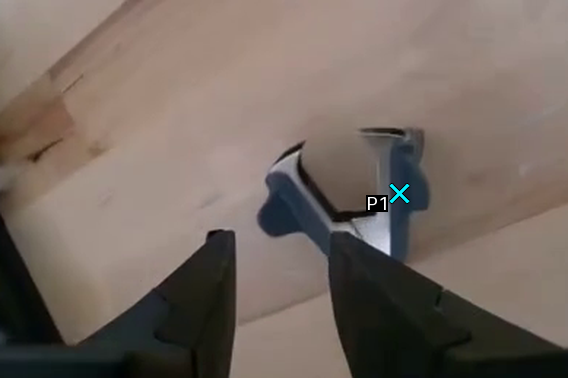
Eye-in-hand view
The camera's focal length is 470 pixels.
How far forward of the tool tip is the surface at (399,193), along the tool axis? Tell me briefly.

0.042 m in the pointing direction.

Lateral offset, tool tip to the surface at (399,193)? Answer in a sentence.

It comes to 0.040 m right.

